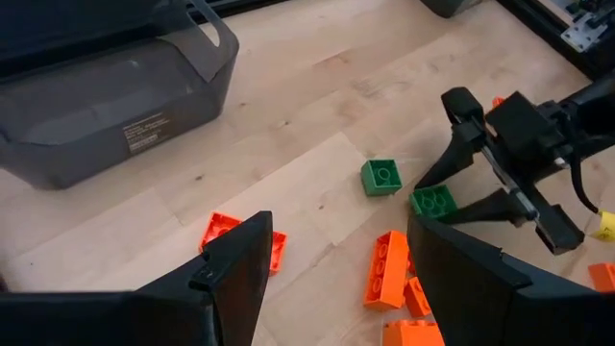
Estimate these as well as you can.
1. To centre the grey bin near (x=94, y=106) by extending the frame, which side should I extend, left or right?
left
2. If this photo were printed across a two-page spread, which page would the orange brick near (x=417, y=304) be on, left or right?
right
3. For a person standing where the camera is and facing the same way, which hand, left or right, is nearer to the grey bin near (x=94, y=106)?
left
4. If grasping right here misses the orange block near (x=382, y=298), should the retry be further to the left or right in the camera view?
right
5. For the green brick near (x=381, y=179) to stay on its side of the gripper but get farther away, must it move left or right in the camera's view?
right
